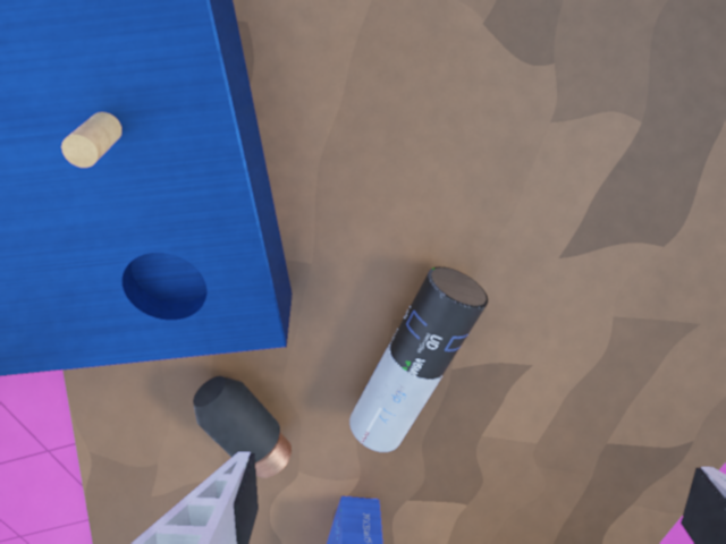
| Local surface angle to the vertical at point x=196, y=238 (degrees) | 90 deg |
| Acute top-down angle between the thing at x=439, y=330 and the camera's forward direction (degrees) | 26 deg |
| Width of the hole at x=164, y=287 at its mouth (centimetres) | 2.2 cm |
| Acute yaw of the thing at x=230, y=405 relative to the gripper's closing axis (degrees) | 63 deg |
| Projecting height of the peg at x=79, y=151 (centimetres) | 1.5 cm |
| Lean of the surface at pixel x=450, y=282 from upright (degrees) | 0 deg |
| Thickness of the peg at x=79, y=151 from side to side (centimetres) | 0.7 cm |
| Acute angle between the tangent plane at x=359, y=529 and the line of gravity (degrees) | 0 deg |
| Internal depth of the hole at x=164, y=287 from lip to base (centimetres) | 0.8 cm |
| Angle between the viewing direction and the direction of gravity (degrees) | 33 deg |
